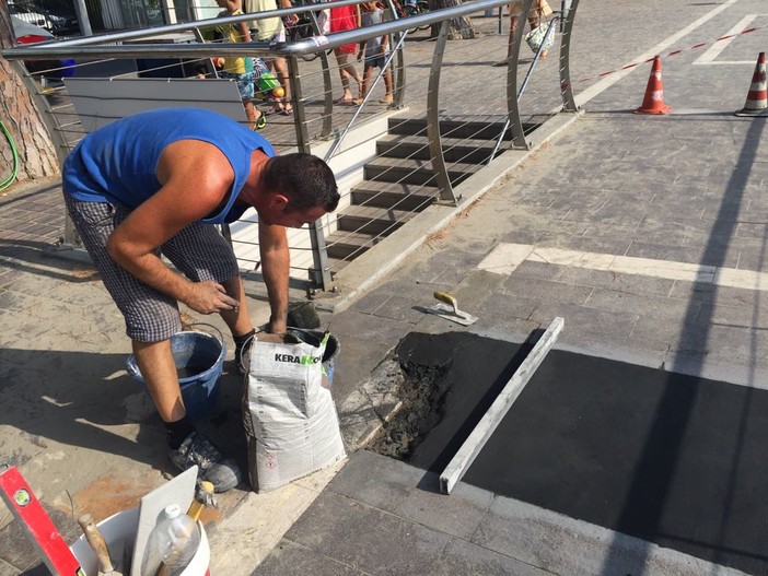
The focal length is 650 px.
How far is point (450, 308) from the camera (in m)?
3.68
